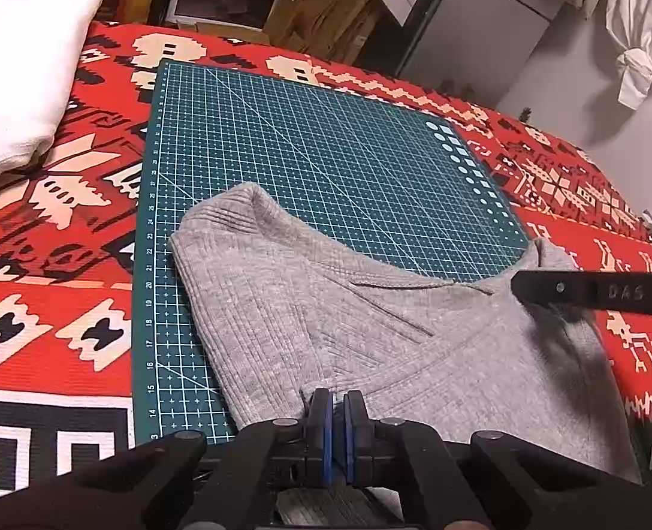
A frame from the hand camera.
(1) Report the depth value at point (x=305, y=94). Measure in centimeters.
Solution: 37.0 centimetres
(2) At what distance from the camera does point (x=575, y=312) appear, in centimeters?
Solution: 26.3 centimetres
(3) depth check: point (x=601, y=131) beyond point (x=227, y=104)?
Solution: Yes
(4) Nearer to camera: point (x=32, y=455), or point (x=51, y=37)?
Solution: Point (x=32, y=455)
